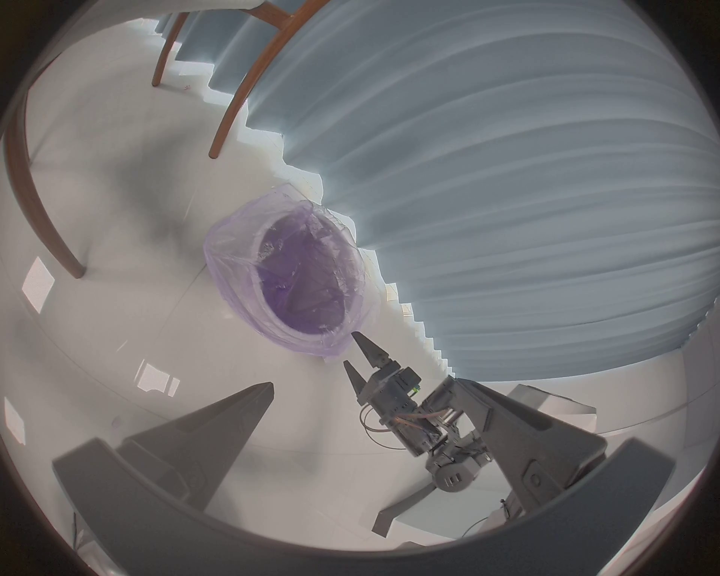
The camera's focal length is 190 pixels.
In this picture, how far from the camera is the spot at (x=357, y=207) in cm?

67.4 centimeters

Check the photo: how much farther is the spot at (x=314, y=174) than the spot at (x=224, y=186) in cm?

22.9 centimeters

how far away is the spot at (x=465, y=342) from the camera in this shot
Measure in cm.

115.6 centimeters

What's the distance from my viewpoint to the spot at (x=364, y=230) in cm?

74.1 centimeters

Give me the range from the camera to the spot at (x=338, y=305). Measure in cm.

35.3 centimeters

